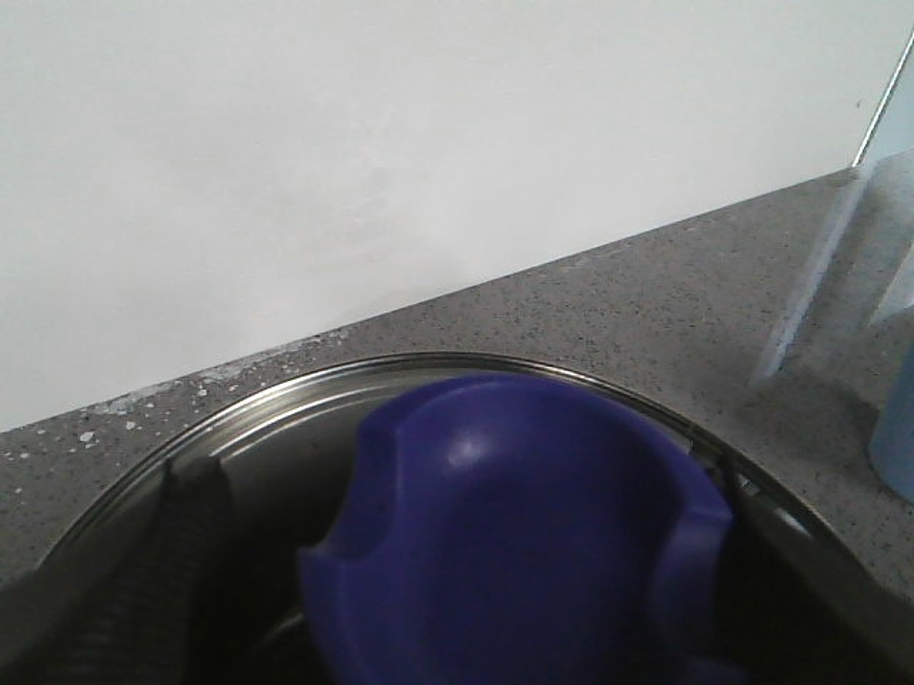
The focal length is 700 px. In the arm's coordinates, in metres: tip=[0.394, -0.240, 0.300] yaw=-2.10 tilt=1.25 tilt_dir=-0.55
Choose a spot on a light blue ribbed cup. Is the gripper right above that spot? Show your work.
Light blue ribbed cup: pixel (893, 435)
Where the gripper would land: (455, 514)
Error right in the image ≈ 0.237 m
Error up in the image ≈ 0.170 m
Image right, in the arm's axes = (cos(yaw), sin(yaw)) = (cos(-2.10), sin(-2.10)) = (-0.505, -0.863)
Image up, in the arm's axes = (-sin(yaw), cos(yaw)) = (0.863, -0.505)
Move = error right · image right + error up · image up = 0.237 · (-0.505, -0.863) + 0.170 · (0.863, -0.505) = (0.027, -0.290) m
Goal = tip + move = (0.394, -0.240) + (0.027, -0.290) = (0.421, -0.530) m
Length of the move = √(0.027² + (-0.290)²) = 0.291 m
Lined up (within 0.02 m)? 0.291 ≥ 0.02, so no
